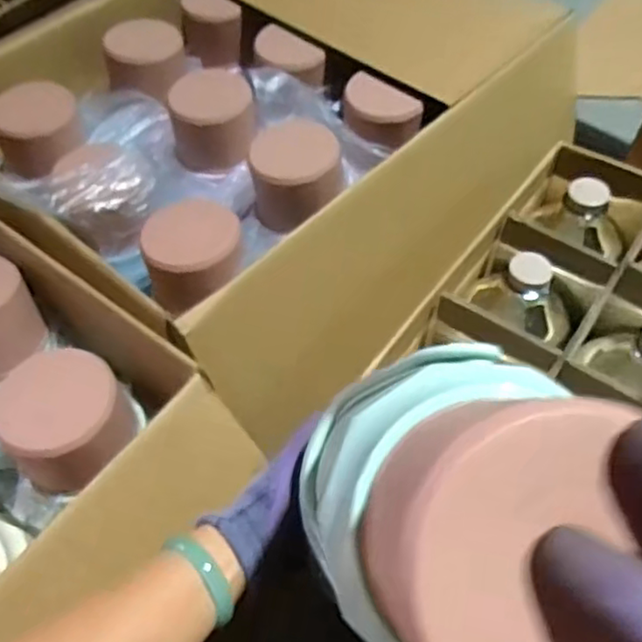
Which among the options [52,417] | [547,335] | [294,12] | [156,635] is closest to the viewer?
[156,635]

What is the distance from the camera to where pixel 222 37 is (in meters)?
0.947

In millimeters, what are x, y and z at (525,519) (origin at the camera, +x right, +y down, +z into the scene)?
(60, 58, 193)

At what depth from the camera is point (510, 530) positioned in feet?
0.633

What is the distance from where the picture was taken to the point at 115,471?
530mm

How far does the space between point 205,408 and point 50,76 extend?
61.8 cm

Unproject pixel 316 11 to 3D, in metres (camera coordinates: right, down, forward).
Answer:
(-0.008, -0.484, 1.032)

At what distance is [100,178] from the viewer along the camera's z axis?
2.341 feet

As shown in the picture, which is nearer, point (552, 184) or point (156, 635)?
point (156, 635)

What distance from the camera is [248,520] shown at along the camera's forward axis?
474 millimetres

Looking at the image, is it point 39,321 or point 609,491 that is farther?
point 39,321

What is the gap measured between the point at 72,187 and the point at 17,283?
115 millimetres

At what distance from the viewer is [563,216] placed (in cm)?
79.1

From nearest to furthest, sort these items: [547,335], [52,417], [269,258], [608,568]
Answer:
[608,568] → [52,417] → [269,258] → [547,335]

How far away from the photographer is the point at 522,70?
790 mm

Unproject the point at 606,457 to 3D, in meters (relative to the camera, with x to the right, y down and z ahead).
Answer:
(0.084, 0.040, 0.193)

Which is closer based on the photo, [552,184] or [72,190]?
[72,190]

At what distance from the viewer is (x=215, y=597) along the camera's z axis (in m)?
0.436

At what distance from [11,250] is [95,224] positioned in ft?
0.292

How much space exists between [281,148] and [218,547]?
0.459 metres

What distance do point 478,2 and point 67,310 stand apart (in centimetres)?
78.2

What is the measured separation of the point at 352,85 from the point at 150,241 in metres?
0.330

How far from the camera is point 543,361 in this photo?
662 mm
